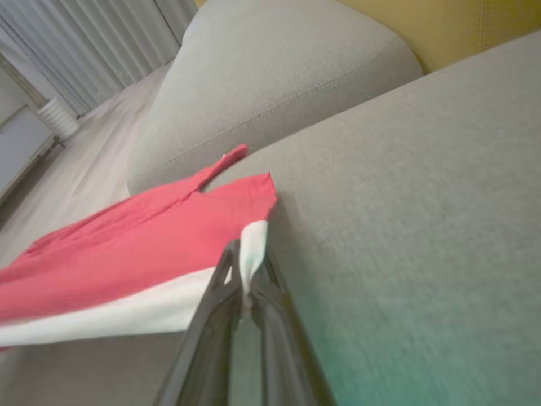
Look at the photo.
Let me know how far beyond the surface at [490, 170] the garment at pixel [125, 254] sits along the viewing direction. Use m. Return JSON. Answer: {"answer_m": 0.032}
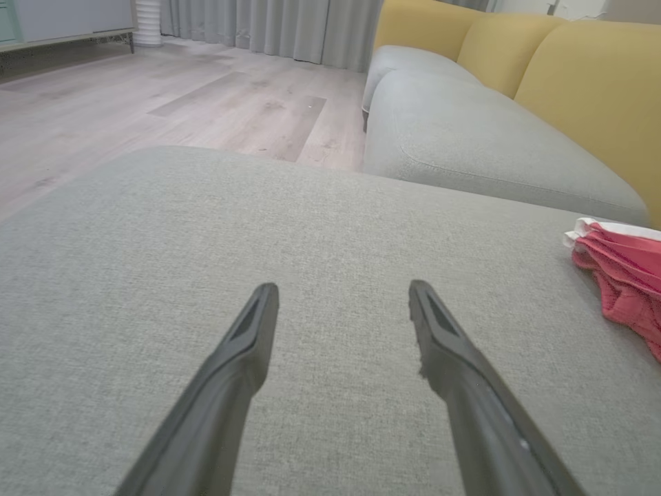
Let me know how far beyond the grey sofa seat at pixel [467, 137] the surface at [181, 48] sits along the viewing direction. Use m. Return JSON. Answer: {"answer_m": 2.311}
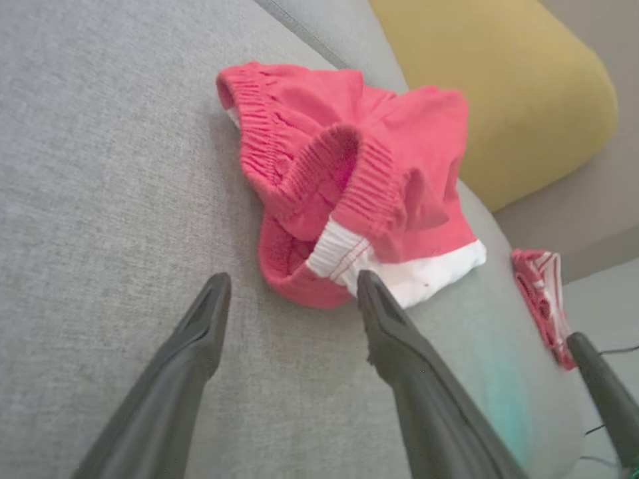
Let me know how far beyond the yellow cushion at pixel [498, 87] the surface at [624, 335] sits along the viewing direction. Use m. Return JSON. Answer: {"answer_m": 0.131}
